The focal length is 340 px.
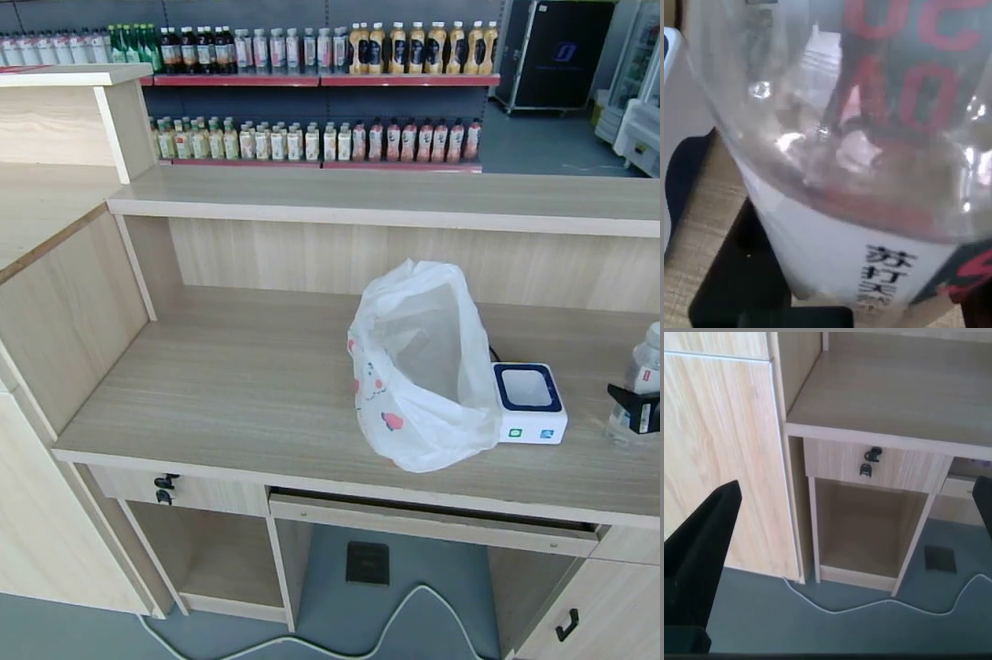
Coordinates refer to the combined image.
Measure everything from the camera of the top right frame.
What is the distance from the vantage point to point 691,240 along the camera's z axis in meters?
0.181

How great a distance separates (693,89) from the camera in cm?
17.2

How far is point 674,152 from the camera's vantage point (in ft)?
0.539

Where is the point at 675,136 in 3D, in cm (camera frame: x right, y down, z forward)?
(-7.4, -1.4, 16.3)

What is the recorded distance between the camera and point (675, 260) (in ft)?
0.577

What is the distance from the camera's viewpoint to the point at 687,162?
17.9cm

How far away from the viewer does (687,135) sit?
173 millimetres

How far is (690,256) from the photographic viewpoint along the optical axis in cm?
17.7

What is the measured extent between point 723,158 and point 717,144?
0.010 metres

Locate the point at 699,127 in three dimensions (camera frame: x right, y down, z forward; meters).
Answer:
(-0.071, -0.020, 0.186)

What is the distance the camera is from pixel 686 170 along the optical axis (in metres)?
0.179

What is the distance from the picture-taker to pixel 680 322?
0.163m

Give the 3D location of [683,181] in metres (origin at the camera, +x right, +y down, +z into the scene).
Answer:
(-0.077, 0.009, 0.179)
